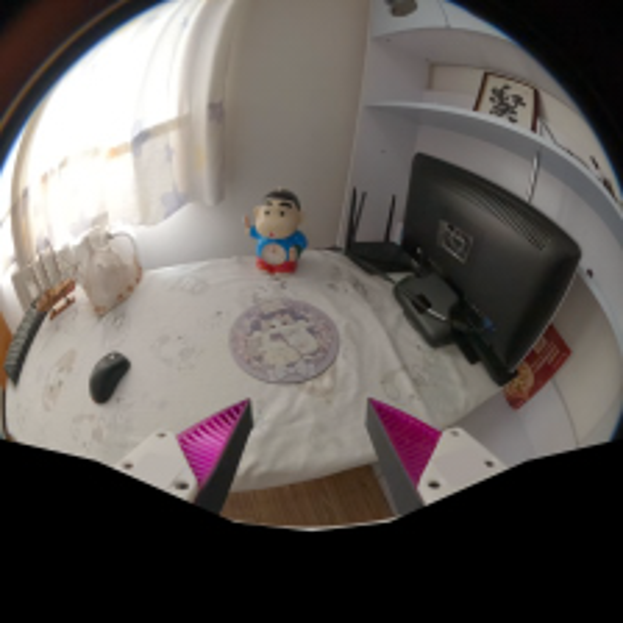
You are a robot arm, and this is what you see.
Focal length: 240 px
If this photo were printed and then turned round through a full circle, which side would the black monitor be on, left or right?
right
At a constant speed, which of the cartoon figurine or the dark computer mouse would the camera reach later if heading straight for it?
the cartoon figurine
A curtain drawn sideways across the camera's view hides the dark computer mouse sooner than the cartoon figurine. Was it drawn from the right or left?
left
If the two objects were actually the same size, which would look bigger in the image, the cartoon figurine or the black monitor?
the black monitor
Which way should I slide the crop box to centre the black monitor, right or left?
right
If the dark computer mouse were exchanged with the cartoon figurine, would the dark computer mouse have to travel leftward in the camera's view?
no
